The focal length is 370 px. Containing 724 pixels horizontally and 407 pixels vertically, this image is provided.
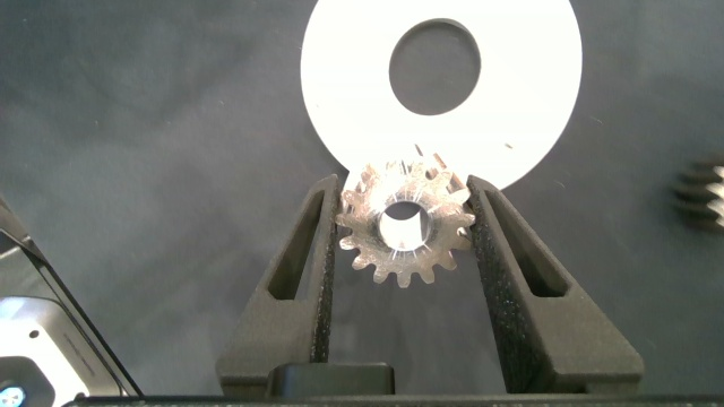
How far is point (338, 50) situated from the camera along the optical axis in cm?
18.6

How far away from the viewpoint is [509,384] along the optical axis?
0.084 meters

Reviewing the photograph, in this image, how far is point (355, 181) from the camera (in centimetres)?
10.7

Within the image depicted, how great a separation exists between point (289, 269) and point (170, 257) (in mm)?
170

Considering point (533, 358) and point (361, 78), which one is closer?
point (533, 358)

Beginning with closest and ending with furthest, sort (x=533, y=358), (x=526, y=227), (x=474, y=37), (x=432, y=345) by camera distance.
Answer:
(x=533, y=358) → (x=526, y=227) → (x=474, y=37) → (x=432, y=345)

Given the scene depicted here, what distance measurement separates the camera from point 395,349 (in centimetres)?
20.8

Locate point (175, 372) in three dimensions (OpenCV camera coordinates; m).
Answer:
(-0.120, 0.106, 0.229)

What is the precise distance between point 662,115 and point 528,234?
0.480 ft

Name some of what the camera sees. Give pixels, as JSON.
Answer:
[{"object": "gear", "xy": [404, 223]}]

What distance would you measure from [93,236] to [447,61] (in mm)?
235

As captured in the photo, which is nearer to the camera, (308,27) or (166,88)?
(308,27)

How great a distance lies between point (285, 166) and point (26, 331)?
0.872ft

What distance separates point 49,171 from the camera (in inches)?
8.93

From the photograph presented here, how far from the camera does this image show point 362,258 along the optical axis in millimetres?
111

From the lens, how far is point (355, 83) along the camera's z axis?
187mm

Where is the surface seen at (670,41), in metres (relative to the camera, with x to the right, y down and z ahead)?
(0.146, -0.078, 0.176)

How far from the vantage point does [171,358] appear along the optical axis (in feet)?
0.749
